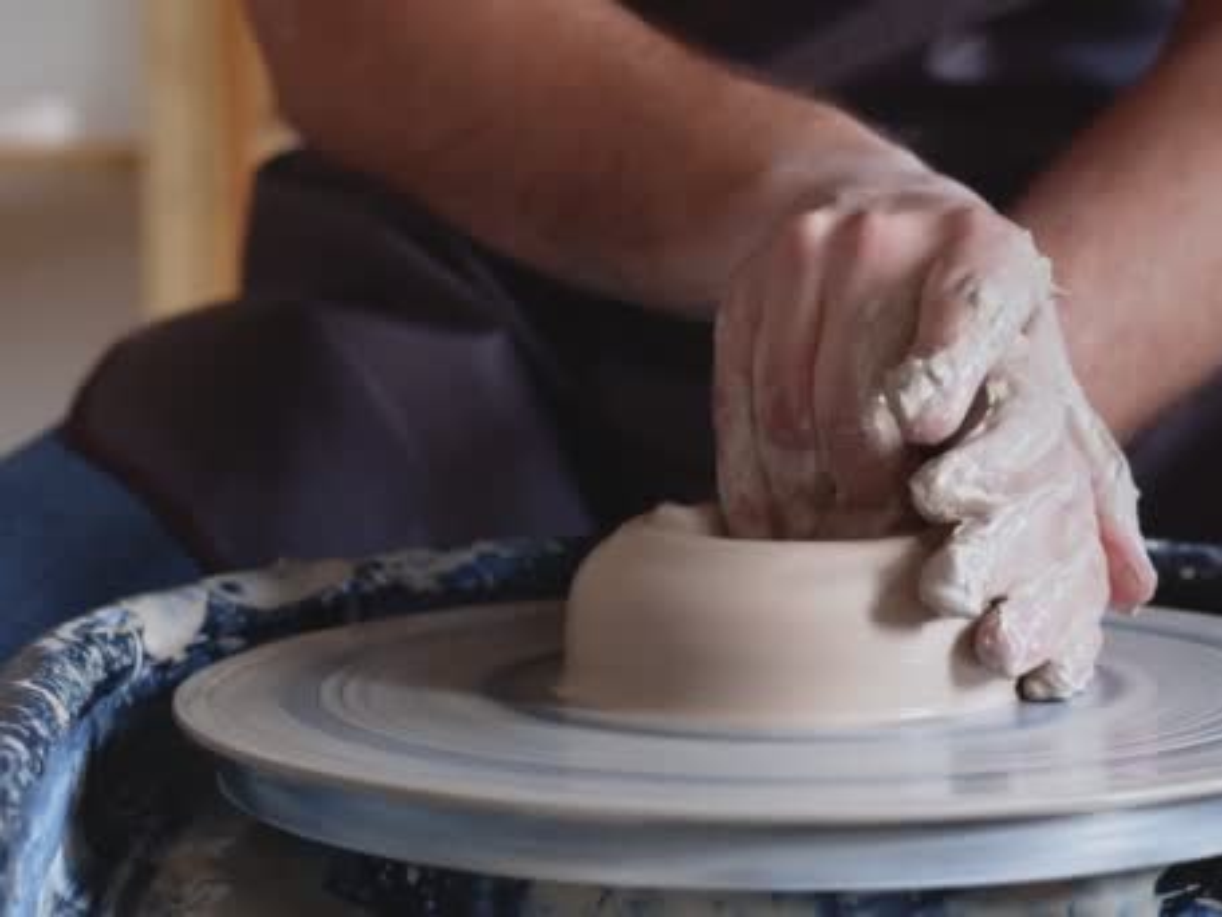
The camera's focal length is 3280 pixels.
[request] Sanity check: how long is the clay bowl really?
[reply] Maybe 10.8 cm.
